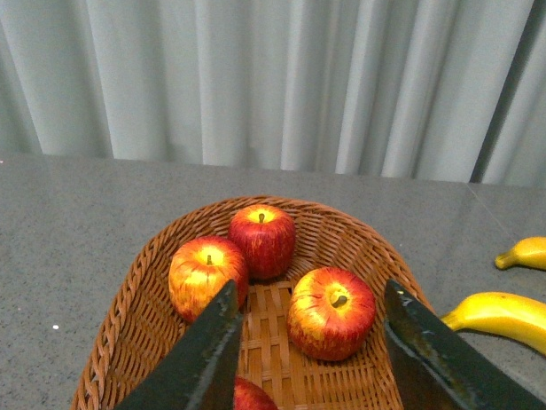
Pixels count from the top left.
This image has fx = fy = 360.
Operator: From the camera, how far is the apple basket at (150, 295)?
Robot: About 29.5 centimeters.
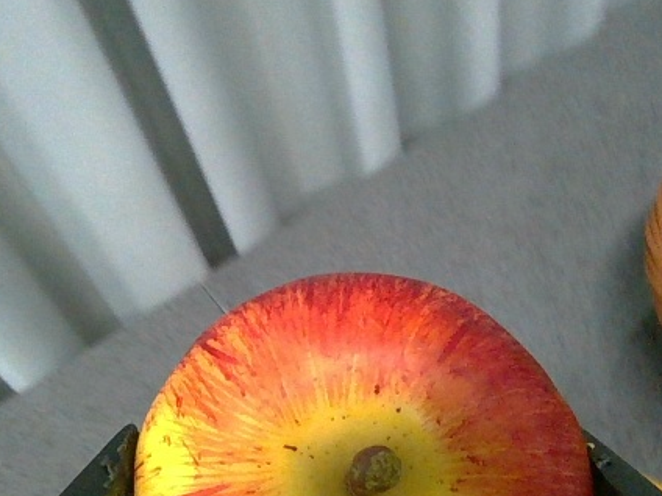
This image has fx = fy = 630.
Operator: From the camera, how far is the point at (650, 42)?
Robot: About 53.0 centimeters.
